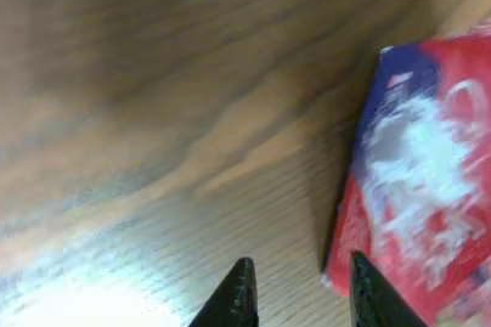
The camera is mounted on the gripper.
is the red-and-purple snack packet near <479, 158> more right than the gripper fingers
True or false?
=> true
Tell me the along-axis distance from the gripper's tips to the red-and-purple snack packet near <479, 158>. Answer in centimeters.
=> Roughly 5.2 centimeters.
